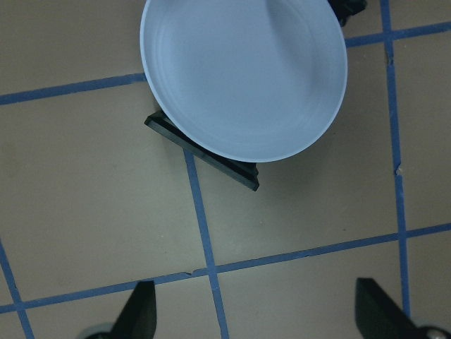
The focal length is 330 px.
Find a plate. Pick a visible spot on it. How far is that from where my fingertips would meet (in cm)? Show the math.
Where the fingertips would meet: at (252, 288), depth ≈ 16.0 cm
Plate: at (246, 74), depth ≈ 33.4 cm
Ahead = object depth − fingertip depth = 33.4 − 16.0 = 17.4 cm
Right of the fingertips ≈ 0.8 cm
Down from the fingertips ≈ -15.6 cm
Total distance = √(ahead² + right² + down²) = √(17.4² + 0.8² + (-15.6)²) = 23.4 cm
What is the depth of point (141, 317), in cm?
12.3
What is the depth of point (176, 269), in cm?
39.6
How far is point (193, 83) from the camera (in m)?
0.326
